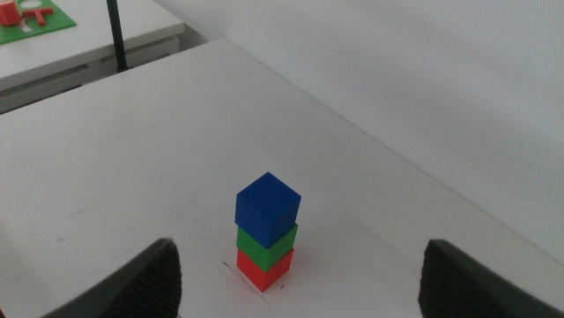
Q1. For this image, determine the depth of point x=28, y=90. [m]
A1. 0.779 meters, roughly.

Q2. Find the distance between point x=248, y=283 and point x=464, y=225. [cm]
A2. About 35.5 centimeters apart.

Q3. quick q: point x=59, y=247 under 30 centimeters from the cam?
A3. no

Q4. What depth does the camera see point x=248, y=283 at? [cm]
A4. I'd estimate 50.8 centimeters.

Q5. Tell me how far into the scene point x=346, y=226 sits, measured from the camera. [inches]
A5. 23.4 inches.

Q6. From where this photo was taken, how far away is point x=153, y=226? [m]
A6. It's roughly 0.552 meters from the lens.

